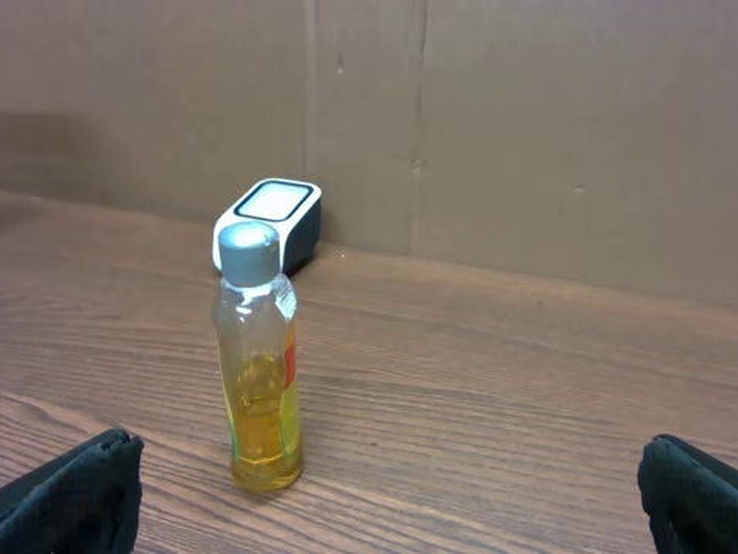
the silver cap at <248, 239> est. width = 3cm
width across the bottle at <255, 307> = 4cm
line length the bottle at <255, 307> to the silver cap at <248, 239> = 4cm
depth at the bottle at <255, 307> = 26cm
